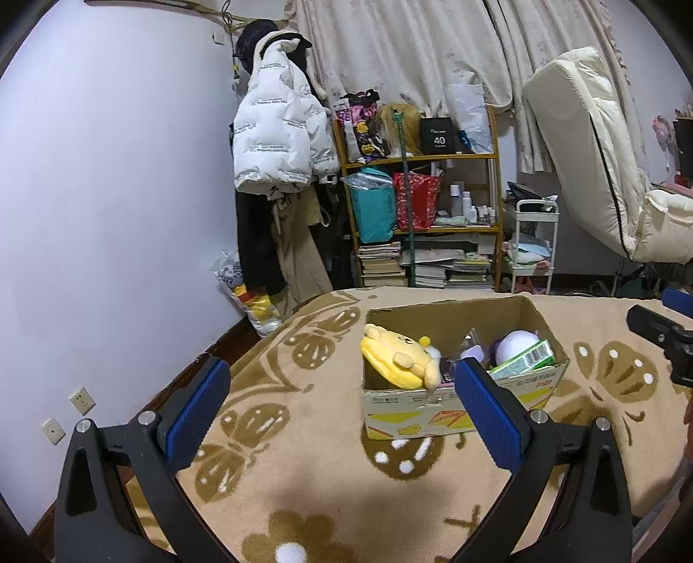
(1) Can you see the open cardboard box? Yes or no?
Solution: yes
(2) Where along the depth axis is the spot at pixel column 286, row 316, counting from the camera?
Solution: 127.2 centimeters
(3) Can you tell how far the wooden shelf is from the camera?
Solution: 109.0 centimeters
